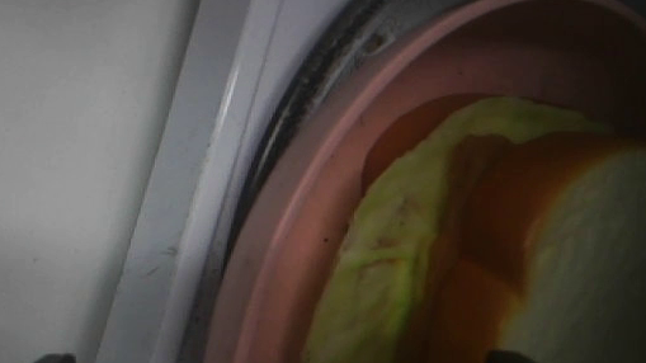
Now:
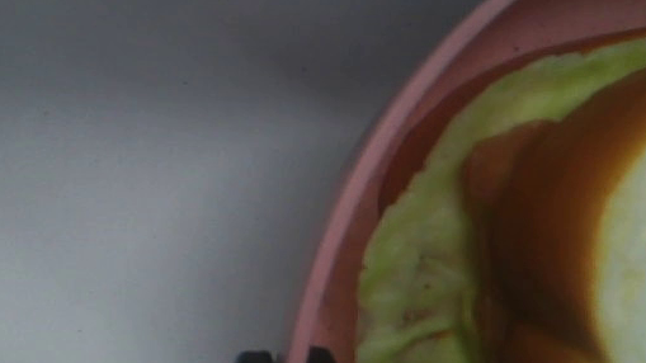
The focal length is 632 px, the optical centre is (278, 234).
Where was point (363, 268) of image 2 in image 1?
moved
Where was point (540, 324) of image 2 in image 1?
moved
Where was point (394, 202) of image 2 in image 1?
moved
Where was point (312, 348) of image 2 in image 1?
moved
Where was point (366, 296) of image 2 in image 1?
moved
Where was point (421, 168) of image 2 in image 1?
moved
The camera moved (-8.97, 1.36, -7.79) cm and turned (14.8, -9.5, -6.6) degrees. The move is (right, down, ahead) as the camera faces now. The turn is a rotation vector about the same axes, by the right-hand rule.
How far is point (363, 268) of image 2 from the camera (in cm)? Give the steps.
Match in image 1: it moved, so can't triangulate
Depth by eye ~ 12.4 cm
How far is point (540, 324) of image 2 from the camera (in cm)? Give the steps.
Match in image 1: it moved, so can't triangulate
Depth by eye ~ 11.8 cm
